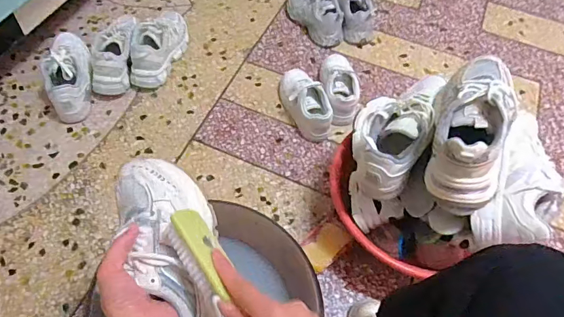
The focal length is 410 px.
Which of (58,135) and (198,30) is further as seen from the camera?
(198,30)

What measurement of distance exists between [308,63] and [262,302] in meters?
1.001

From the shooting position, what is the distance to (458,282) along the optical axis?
1.268ft

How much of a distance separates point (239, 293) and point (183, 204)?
0.156 m

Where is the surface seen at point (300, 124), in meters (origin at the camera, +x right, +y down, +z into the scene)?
(0.046, -0.088, 1.091)

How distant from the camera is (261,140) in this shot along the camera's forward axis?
105.1cm

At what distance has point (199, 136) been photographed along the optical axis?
105.1 cm

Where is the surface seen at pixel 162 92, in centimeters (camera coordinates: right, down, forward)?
(-33.3, -18.4, 113.2)

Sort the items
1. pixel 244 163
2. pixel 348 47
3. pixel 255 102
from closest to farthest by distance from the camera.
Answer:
pixel 244 163, pixel 255 102, pixel 348 47

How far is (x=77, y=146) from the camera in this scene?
3.334ft

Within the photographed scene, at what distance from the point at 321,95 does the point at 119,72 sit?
0.547 m

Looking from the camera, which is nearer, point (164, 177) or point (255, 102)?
point (164, 177)

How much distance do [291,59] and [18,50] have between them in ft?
2.734

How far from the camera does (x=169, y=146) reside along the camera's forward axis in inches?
40.37

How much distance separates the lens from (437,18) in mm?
1414

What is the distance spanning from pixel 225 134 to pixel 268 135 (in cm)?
11.1

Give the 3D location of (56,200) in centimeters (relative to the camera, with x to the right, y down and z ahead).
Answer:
(-53.6, 9.8, 92.8)

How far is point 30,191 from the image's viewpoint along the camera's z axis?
941 millimetres

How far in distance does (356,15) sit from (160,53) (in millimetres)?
574

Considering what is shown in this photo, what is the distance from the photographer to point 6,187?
37.08 inches

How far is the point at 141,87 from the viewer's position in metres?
1.134

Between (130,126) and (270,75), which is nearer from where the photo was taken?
(130,126)

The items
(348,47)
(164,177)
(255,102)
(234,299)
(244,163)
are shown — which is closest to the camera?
(234,299)
